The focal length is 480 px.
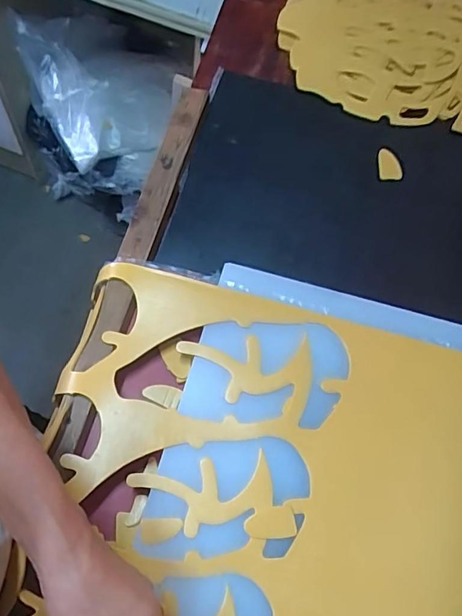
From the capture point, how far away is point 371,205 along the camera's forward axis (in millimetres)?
593

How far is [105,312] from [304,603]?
342 mm

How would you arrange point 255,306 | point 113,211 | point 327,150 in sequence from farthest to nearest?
point 113,211 → point 327,150 → point 255,306

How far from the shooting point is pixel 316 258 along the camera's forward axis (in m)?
0.574

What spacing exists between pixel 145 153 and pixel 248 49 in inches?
26.93

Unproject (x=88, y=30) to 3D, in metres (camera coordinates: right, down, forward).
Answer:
(-0.377, -0.687, 1.337)

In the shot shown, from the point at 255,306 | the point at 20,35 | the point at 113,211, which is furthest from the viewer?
the point at 113,211

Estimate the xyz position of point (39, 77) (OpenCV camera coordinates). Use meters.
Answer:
(-0.492, -0.564, 1.281)

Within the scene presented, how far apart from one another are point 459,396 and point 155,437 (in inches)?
11.44

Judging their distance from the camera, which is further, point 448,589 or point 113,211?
point 113,211

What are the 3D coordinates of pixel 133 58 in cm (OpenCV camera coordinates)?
(-26.4, -62.2, 135.6)

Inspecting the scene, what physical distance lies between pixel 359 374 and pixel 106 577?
303mm

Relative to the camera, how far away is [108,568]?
0.991 ft

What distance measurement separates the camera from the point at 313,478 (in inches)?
17.28

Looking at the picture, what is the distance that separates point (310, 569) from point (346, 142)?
47.6 cm

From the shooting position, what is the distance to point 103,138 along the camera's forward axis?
1.260 metres

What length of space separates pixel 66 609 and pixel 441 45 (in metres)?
0.719

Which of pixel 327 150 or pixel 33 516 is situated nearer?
pixel 33 516

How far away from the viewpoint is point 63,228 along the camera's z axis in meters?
1.572

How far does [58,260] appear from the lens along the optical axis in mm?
1543

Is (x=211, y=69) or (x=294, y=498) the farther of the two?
(x=211, y=69)

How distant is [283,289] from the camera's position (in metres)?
0.518

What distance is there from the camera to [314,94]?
25.87 inches
